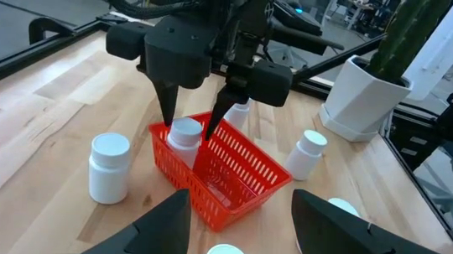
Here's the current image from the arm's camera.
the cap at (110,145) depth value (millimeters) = 261
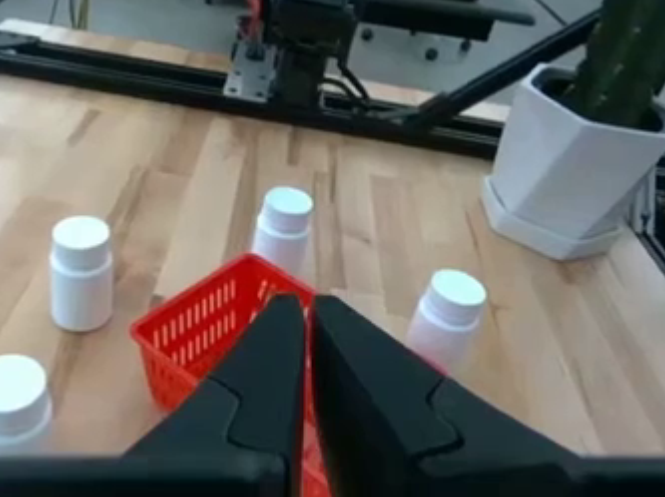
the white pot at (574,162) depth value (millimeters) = 537
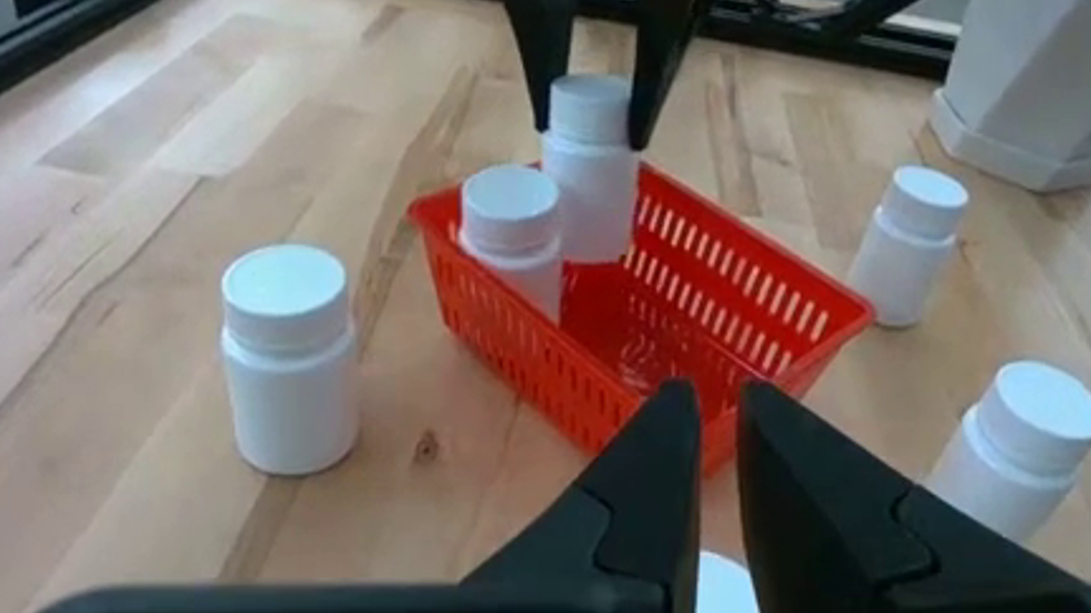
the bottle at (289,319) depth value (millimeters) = 236
